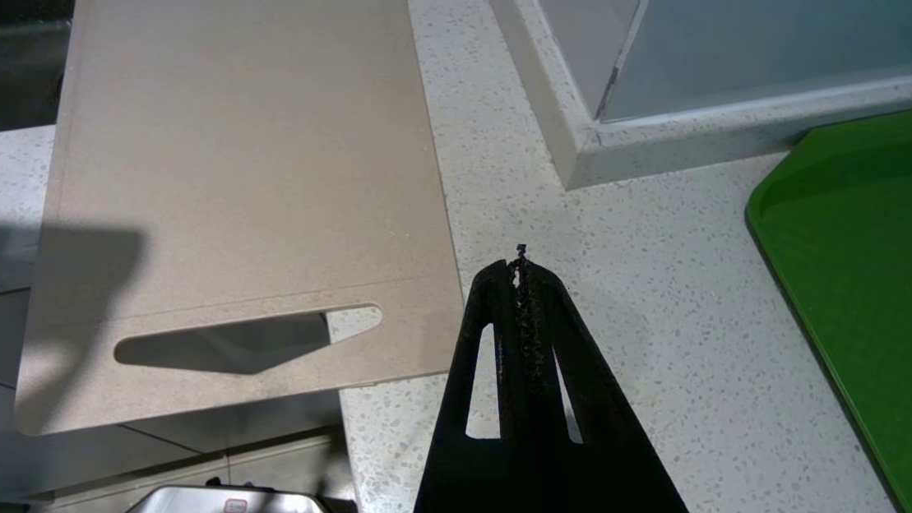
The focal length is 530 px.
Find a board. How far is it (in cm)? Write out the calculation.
Pixel: (240, 181)
Opposite edges: (43, 217), (447, 217)
Size in pixels = 447 - 43 = 404 px
Actual size ≈ 25.1 cm
Depth = focal length · actual size / size in pixels = 530 · 25.1 / 404 = 32.9 cm
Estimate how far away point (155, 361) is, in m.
0.298
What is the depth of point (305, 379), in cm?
28.5
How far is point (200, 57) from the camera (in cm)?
36.9
